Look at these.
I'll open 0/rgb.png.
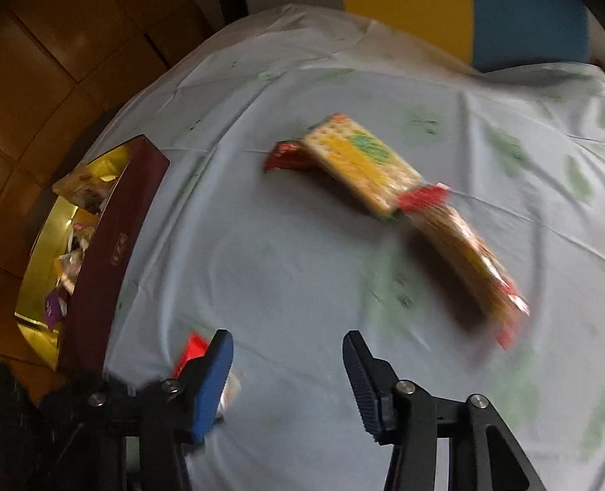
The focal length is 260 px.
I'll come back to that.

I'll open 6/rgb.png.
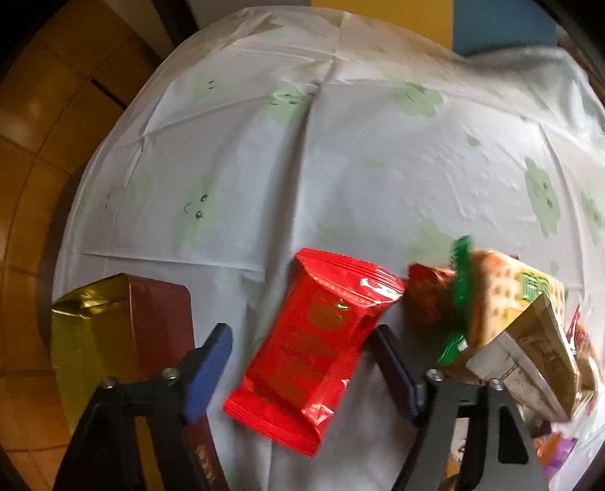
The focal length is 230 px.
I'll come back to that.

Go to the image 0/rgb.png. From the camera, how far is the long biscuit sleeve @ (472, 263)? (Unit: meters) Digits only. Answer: 0.132
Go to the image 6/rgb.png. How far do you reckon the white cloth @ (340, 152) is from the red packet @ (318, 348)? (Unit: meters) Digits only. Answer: 0.127
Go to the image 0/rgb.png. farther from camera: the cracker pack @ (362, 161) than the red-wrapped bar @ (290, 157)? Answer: No
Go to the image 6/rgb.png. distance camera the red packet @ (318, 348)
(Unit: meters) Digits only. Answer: 0.110
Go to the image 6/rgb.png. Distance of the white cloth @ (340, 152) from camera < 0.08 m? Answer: No
